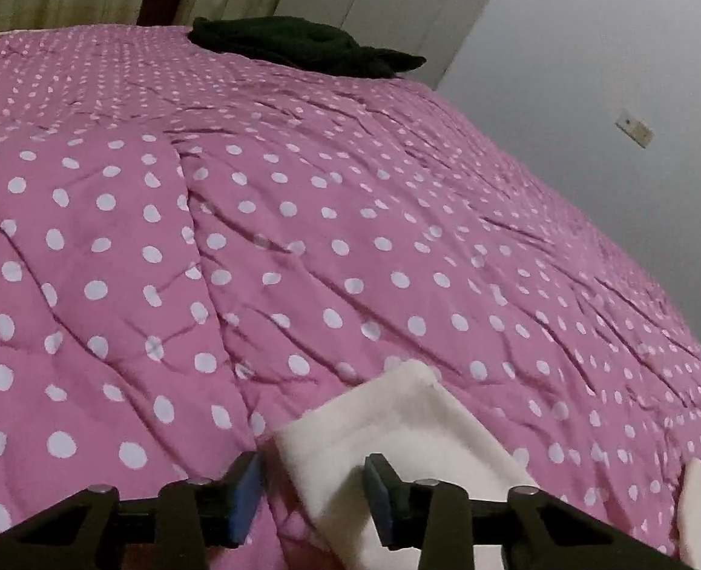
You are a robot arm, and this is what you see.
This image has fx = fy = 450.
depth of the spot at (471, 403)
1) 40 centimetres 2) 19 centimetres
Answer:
2
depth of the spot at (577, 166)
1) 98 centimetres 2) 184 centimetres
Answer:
2
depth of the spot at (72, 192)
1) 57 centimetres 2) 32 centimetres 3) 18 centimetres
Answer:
3
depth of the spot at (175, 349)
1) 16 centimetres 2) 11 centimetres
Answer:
1
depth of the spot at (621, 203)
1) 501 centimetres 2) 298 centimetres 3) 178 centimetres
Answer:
3
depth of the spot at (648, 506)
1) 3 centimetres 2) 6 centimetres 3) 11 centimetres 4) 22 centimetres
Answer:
4
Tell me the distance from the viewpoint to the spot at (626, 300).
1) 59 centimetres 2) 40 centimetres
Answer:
2
